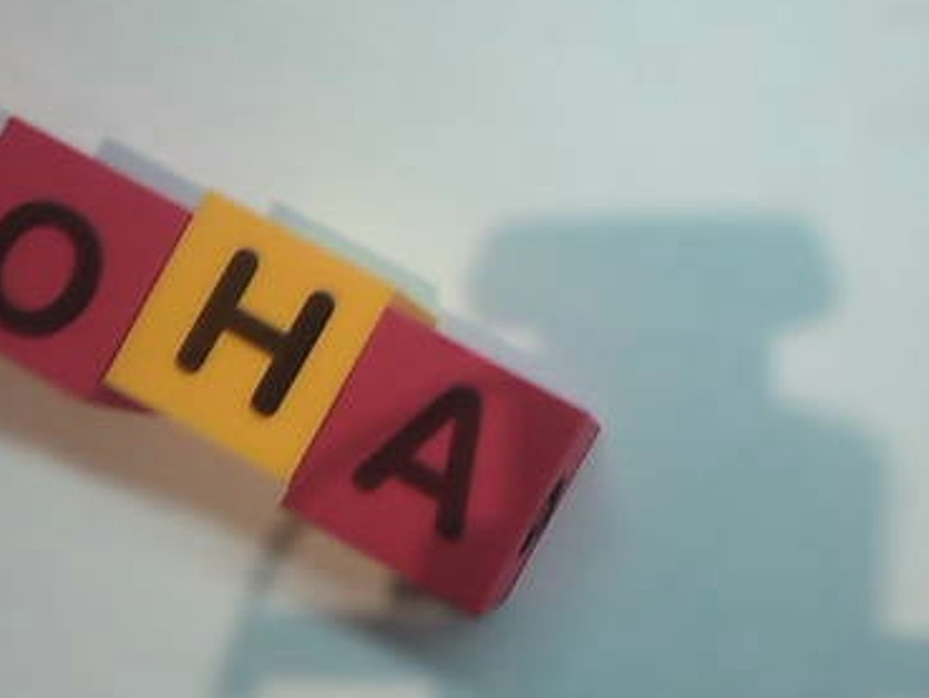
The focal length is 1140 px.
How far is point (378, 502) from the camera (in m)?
0.245
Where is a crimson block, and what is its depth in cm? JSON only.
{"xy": [59, 243], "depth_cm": 25.7}
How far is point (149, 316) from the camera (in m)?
0.254
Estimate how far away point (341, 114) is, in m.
0.306
